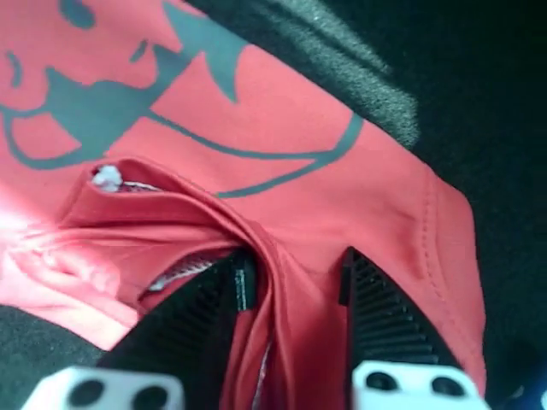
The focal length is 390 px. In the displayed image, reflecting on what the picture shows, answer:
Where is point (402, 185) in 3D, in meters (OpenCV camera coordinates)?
(0.048, -0.005, 0.140)

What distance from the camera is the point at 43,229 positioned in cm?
12.9

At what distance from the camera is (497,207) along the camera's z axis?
157 mm

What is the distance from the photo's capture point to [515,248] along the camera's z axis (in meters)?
0.161

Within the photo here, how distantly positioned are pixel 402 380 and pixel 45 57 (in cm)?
14.0

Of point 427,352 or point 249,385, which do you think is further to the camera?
point 249,385

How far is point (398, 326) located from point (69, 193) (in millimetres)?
109

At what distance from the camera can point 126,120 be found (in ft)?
0.433

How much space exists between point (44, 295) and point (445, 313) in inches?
5.47

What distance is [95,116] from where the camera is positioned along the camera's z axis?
0.429ft

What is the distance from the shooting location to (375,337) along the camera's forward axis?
91 mm

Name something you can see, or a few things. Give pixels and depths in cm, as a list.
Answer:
- red shirt (282,163): 13.7 cm

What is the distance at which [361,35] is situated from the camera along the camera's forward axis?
14.1 cm

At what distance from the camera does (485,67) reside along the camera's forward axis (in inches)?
5.74

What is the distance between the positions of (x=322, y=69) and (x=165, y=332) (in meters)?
0.104

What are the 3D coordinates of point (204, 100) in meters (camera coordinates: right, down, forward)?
(-0.022, -0.035, 0.134)

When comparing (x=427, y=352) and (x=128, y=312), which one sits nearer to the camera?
(x=427, y=352)

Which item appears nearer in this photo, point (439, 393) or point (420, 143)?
point (439, 393)
